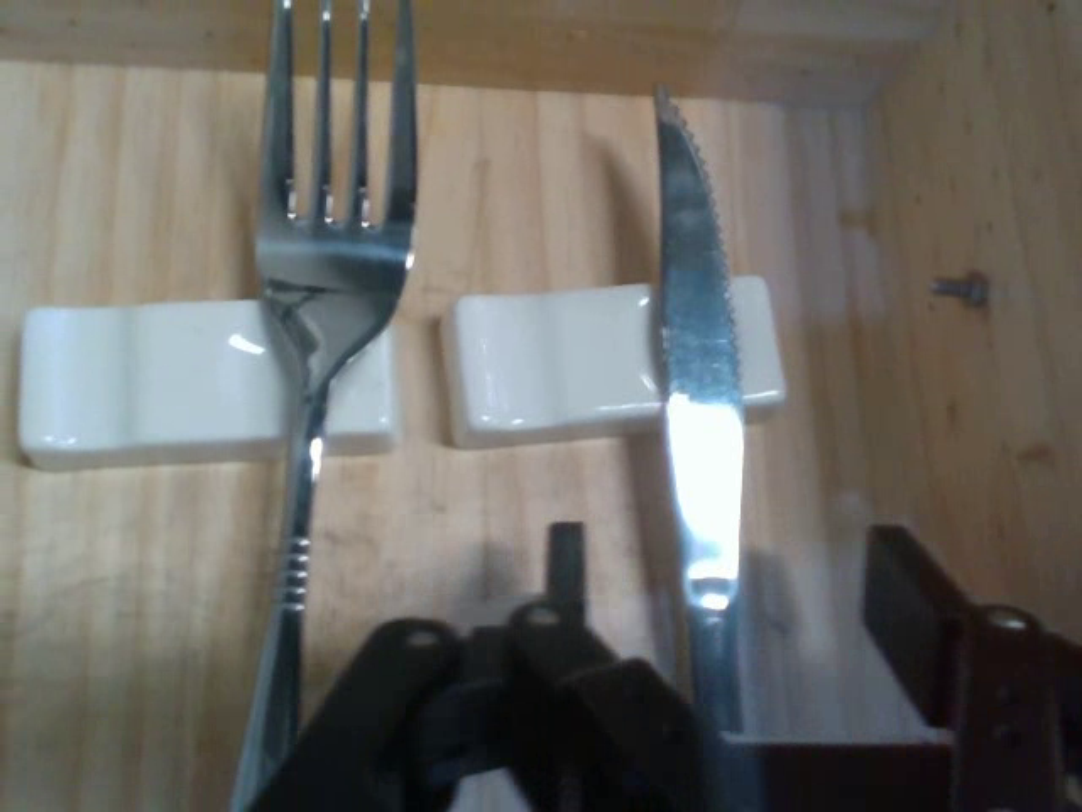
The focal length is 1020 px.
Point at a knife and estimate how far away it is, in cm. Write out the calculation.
Position in the image: (699, 364)
Endpoints: (664, 412), (742, 406)
Apparent size = √((742 - 664)² + (412 - 406)²) = 78 px
Actual size ≈ 1.7 cm
Depth = focal length · actual size / apparent size = 1020 · 1.7 / 78 = 22.2 cm
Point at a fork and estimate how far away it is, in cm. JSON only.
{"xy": [322, 288], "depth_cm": 20.5}
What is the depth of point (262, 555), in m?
0.219
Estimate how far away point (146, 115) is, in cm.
24.1
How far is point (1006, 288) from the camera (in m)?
0.204
